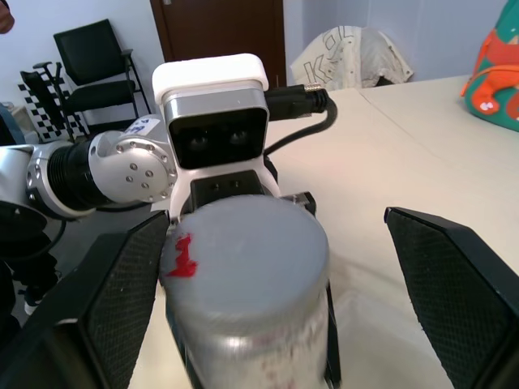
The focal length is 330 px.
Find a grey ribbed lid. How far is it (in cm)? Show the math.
Position in the image: (258, 249)
Endpoints: (161, 263), (328, 263)
Size in the image = 328 − 161 = 167 px
Real size ≈ 4.7 cm
Distance = focal length × real size / size in the image = 330 × 4.7 / 167 = 9.3 cm
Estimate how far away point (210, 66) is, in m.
0.14
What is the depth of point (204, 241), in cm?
9.7
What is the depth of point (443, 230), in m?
0.07
